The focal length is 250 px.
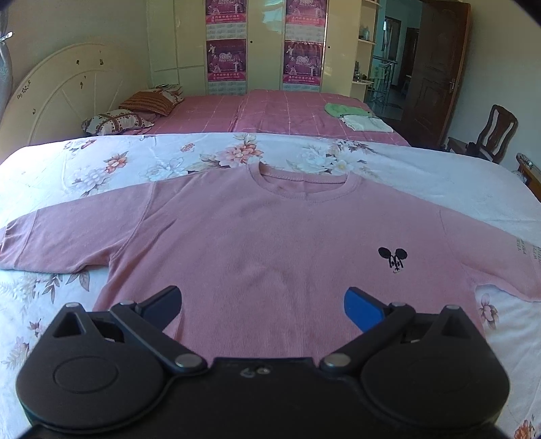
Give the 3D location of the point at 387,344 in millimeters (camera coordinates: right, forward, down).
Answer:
(40, 69, 38)

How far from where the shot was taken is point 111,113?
1.188 meters

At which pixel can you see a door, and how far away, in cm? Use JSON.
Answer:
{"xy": [433, 71], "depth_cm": 208.2}

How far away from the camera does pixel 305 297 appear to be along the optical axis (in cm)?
26.9

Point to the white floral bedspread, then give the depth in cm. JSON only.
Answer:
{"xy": [169, 159], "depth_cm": 48.4}

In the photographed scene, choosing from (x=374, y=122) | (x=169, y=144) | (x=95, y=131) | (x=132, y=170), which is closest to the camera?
(x=132, y=170)

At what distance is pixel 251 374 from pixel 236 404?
0.011 metres

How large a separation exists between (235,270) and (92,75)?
1709 mm

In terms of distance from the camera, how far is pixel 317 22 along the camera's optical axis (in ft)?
5.698

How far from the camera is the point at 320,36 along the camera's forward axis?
183.7 cm

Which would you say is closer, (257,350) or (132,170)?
(257,350)

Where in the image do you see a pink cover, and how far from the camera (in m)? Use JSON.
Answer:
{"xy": [271, 111], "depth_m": 1.375}

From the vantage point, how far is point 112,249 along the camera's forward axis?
0.994 feet

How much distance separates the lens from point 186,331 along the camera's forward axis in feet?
0.772

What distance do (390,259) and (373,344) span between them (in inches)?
10.79

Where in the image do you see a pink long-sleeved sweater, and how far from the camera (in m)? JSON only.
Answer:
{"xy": [271, 243], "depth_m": 0.325}

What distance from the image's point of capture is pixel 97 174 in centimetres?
44.9

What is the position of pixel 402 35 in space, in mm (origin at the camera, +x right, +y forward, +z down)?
(3073, 3682, -4295)

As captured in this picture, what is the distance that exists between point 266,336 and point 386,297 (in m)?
0.148

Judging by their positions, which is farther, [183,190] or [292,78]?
[292,78]

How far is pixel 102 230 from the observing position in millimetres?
336
